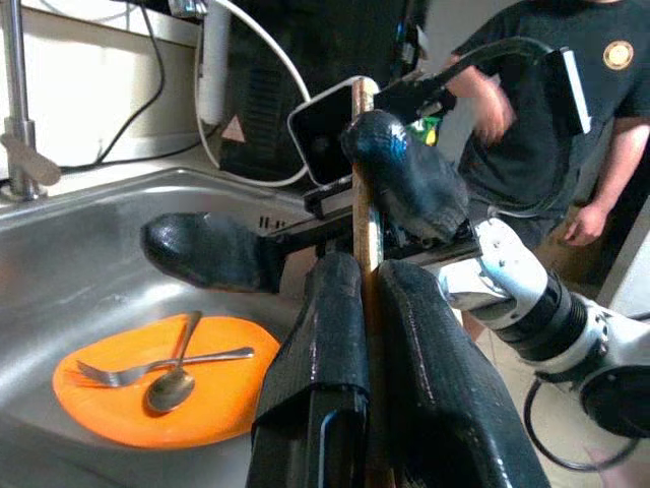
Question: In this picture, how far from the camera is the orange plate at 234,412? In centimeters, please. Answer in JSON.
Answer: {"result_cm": 40.0}

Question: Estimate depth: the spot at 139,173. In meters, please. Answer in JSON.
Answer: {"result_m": 0.636}

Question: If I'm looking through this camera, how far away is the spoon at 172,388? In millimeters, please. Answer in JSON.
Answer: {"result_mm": 397}

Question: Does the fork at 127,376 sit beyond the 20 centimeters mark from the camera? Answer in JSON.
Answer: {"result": true}

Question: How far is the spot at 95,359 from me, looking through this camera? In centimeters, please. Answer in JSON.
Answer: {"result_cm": 41.7}

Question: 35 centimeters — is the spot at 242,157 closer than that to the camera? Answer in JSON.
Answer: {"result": false}

